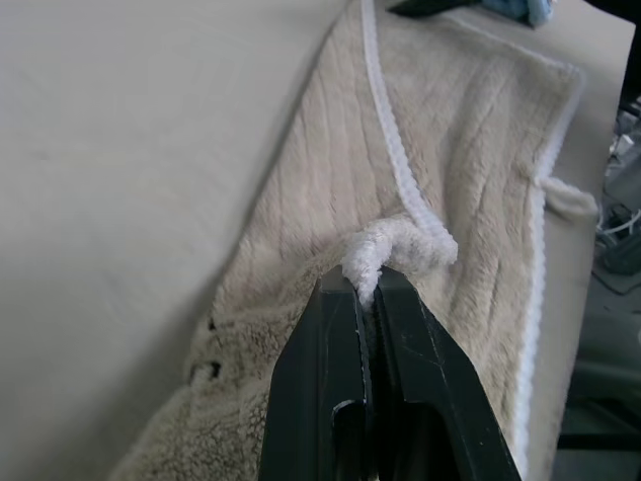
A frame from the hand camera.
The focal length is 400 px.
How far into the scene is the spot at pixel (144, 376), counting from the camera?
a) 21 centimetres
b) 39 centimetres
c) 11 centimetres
c
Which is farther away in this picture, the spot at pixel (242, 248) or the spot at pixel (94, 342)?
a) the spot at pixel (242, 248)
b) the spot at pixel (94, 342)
a
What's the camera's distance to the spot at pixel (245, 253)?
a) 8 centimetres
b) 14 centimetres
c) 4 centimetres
b
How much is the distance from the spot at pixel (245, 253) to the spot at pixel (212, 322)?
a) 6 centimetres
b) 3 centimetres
b
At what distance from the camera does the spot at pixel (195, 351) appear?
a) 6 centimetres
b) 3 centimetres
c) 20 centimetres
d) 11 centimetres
d
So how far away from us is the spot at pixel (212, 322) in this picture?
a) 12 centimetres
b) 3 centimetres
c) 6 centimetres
a
